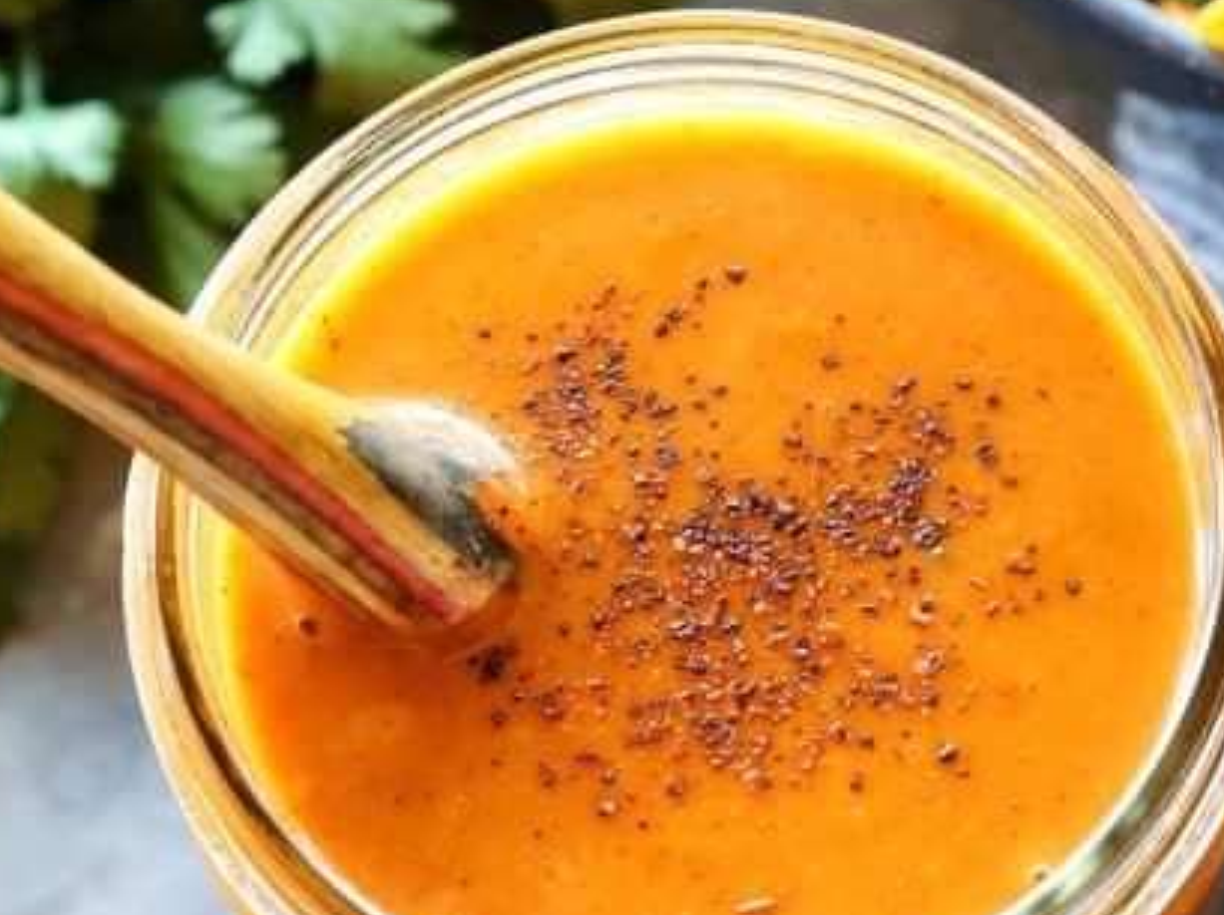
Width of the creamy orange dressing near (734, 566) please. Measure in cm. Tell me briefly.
It measures about 6.6 cm.
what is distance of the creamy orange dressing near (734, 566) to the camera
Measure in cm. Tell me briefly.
31.4 cm, roughly.
